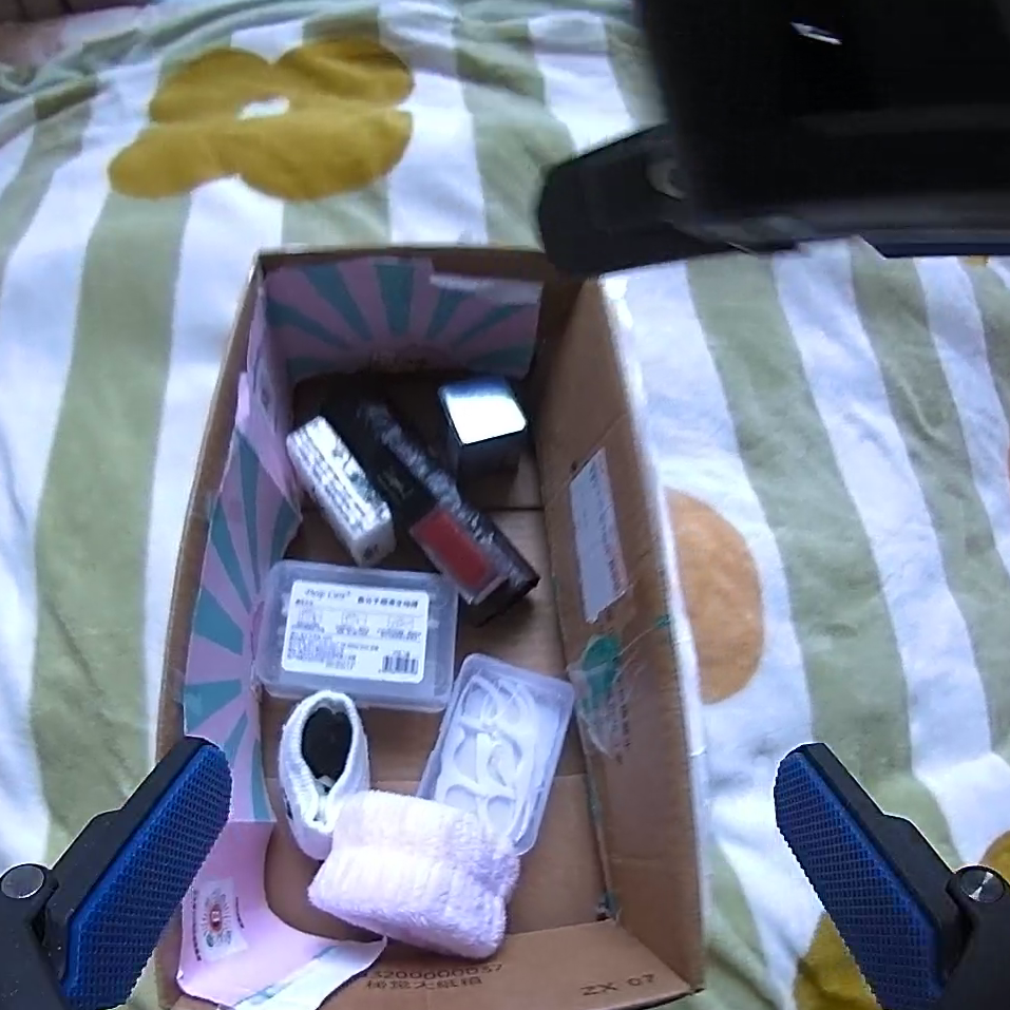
If the robot picked up the pink wristband, it would carry it to the cardboard box located at (616,508) by moving it to the right in the frame.
If the robot picked up the silvery cube located at (484,425), it would carry it to the white sock by moving it to the left in the frame.
The way the red lip gloss must go, vertically in the frame, to land at the pink wristband is down.
In this picture, the cardboard box located at (616,508) is positioned, with respect to the red lip gloss, to the right.
